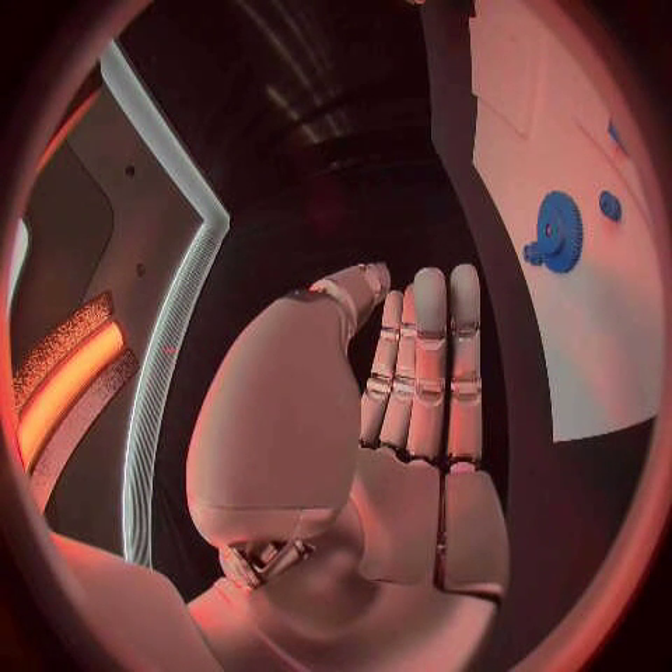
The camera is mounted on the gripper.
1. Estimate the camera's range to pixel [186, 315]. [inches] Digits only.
34.6
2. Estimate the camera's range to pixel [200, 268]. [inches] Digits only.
37.9
